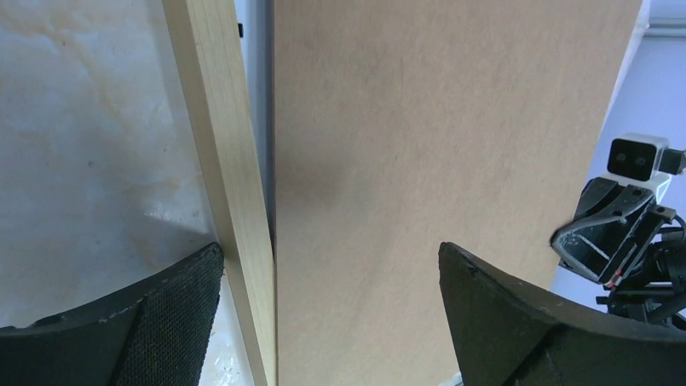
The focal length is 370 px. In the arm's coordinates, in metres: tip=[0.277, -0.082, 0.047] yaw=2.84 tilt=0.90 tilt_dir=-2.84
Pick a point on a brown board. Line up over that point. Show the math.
Brown board: pixel (443, 95)
Spot straight below the gripper: (291, 233)
Gap right in the picture ≈ 0.093 m
Gap up in the picture ≈ 0.053 m
Picture right, in the arm's axes = (cos(yaw), sin(yaw)) = (cos(2.84), sin(2.84)) = (-0.955, 0.297)
Picture up, in the arm's axes = (-sin(yaw), cos(yaw)) = (-0.297, -0.955)
Move = gap right × picture right + gap up × picture up = 0.093 × (-0.955, 0.297) + 0.053 × (-0.297, -0.955) = (-0.105, -0.023) m
New position = tip + move = (0.277, -0.082) + (-0.105, -0.023) = (0.172, -0.105) m
Length of the move = √((-0.105)² + (-0.023)²) = 0.107 m
Lined up before moving (within 0.02 m)? 0.107 ≥ 0.02, so no
